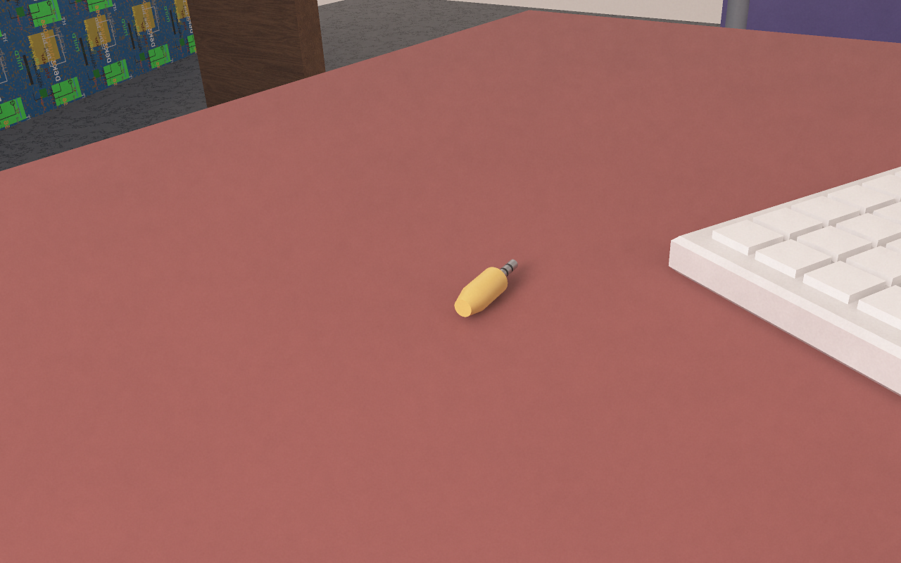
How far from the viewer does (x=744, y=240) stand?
269 millimetres

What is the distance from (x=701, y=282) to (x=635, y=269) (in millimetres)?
25

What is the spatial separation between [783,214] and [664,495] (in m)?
0.137

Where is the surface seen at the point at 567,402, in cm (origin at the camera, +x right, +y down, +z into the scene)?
(3.2, 3.3, 22.3)

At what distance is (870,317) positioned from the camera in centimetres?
22.9

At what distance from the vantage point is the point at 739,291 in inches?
10.21

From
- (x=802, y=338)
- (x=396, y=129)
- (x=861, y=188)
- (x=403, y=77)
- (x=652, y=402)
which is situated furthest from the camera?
(x=403, y=77)

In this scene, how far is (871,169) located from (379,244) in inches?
8.85

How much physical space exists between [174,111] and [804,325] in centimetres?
341.5

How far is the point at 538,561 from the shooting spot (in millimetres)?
174

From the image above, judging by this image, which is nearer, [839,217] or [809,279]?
[809,279]

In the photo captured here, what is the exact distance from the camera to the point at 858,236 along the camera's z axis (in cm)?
27.1

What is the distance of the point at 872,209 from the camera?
28.9 centimetres

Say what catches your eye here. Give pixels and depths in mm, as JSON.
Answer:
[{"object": "plug", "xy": [483, 289], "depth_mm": 264}]

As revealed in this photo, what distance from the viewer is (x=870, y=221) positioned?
277mm

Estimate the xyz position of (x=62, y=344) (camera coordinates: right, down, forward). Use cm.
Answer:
(-12.5, 2.0, 26.2)

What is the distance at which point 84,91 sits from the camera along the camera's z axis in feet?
11.835

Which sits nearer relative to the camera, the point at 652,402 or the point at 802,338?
the point at 652,402
